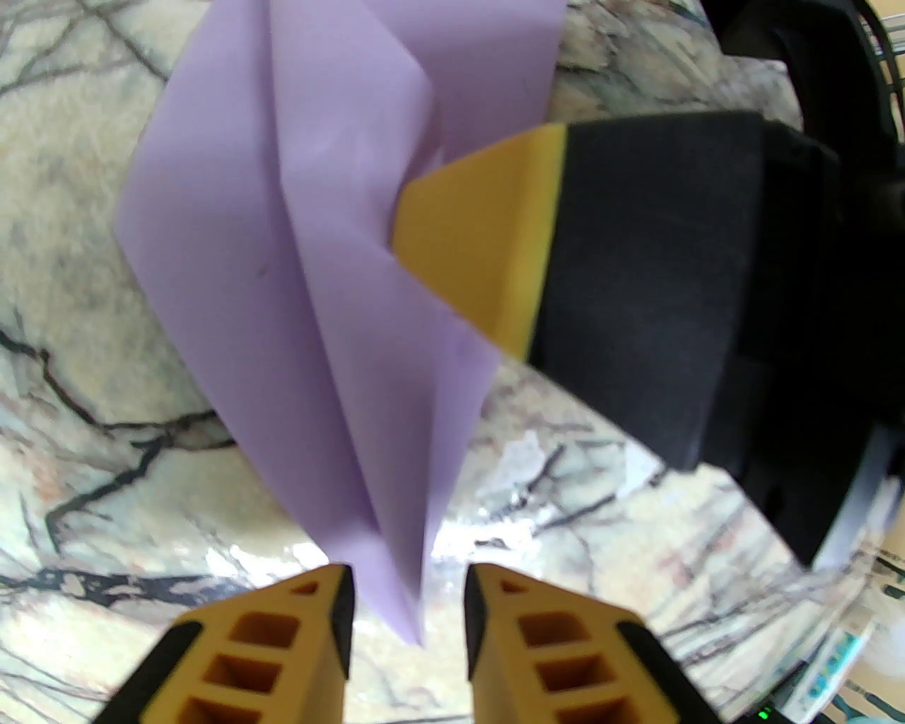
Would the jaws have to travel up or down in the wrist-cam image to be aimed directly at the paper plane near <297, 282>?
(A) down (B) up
B
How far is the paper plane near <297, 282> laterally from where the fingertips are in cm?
left: 1.9 cm
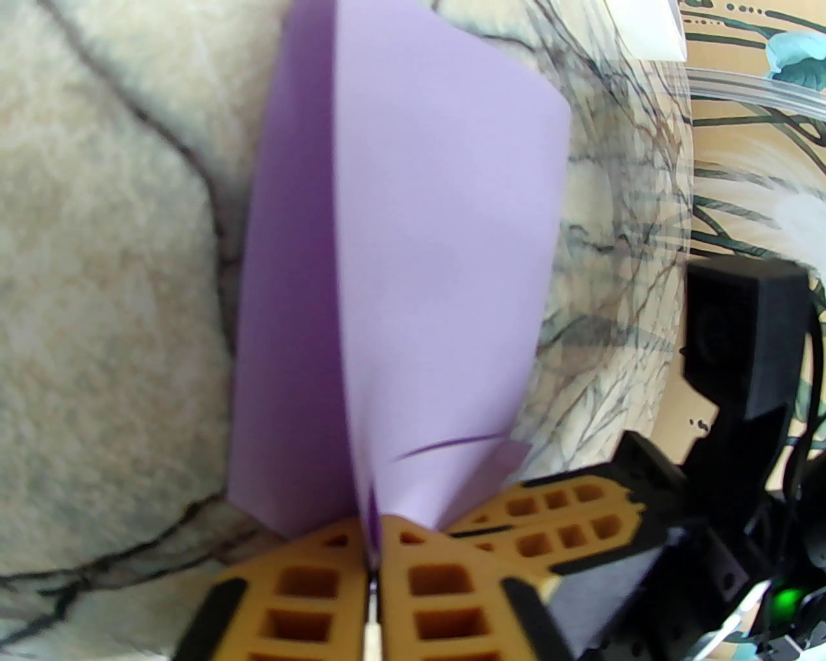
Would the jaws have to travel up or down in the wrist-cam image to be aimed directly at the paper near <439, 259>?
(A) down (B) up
B
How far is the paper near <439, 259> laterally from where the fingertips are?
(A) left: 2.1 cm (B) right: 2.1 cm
B
